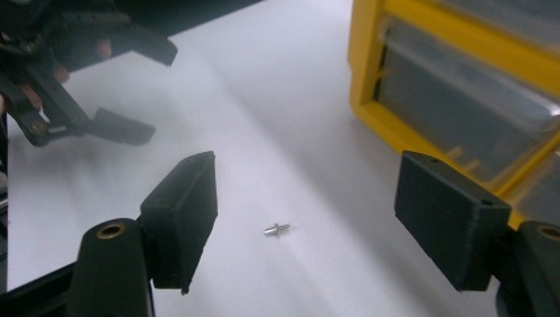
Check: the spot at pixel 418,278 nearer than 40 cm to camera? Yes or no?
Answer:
Yes
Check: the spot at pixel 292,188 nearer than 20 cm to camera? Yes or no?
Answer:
No
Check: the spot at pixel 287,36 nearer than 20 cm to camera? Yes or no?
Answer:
No
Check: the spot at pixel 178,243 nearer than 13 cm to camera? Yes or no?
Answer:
Yes
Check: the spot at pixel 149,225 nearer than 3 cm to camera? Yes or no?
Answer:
No
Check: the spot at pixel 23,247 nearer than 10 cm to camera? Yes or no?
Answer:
No
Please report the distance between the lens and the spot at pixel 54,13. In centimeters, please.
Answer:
20.0 cm
